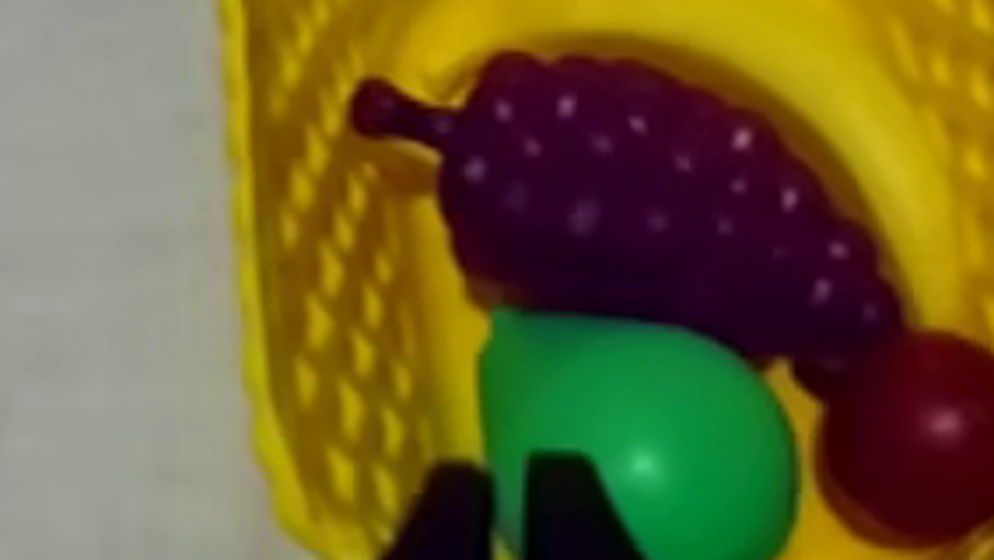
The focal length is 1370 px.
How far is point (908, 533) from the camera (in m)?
0.275
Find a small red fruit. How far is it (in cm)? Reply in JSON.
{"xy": [929, 432], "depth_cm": 27.1}
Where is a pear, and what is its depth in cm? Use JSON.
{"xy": [670, 460], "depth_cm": 25.5}
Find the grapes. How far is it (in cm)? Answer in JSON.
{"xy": [656, 201], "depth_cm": 27.8}
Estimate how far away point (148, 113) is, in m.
0.354
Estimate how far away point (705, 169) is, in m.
0.282
